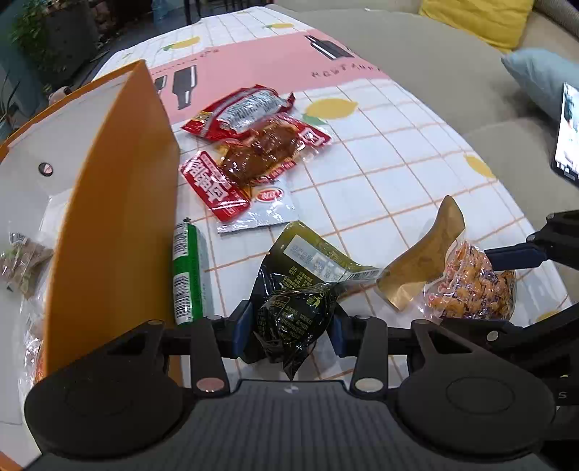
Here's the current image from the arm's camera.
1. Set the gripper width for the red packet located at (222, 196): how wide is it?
That'd be about 2.6 centimetres.
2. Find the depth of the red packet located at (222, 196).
20.8 centimetres from the camera.
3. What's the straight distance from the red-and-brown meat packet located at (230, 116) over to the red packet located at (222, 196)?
9.5 centimetres or so.
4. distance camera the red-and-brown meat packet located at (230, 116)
Estimated at 24.3 centimetres.
